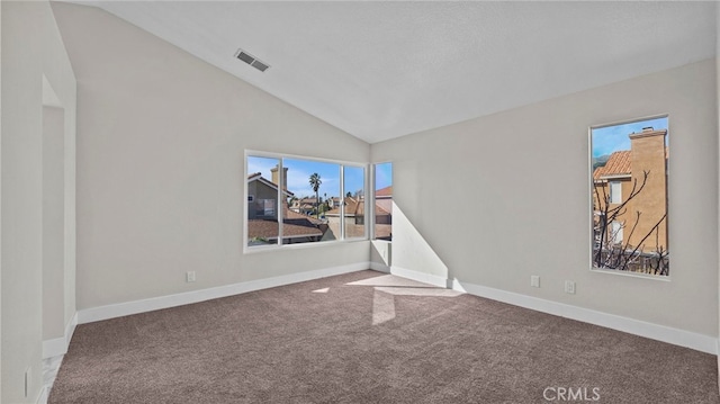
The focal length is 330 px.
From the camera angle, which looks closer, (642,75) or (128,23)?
(642,75)

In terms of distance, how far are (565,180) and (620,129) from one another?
2.18ft

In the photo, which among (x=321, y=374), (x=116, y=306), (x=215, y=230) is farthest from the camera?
(x=215, y=230)

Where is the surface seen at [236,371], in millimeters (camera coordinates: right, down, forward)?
(-898, 1239, 2414)

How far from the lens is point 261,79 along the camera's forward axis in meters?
4.38

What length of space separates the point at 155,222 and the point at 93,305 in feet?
3.29

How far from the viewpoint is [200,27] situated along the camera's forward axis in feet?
11.6

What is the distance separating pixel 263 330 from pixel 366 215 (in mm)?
3254

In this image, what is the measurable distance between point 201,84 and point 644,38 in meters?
4.50

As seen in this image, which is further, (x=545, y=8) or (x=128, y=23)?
(x=128, y=23)

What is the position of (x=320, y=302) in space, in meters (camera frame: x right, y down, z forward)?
(-0.49, 1.23, 4.07)

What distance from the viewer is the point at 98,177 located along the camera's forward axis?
3.45 m

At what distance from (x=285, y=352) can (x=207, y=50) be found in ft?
11.4

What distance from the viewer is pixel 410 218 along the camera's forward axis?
17.5 feet

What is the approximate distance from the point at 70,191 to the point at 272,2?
251 cm

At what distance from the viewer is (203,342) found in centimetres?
291

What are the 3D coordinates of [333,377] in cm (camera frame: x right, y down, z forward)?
(-19, 124, 233)

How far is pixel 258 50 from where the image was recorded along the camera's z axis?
12.2ft

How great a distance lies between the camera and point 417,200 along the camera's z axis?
5.19 meters

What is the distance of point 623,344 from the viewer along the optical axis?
2836 mm

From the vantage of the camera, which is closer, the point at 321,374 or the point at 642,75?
the point at 321,374

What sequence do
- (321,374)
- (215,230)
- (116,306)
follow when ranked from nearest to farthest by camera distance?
1. (321,374)
2. (116,306)
3. (215,230)

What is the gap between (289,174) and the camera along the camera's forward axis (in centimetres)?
507
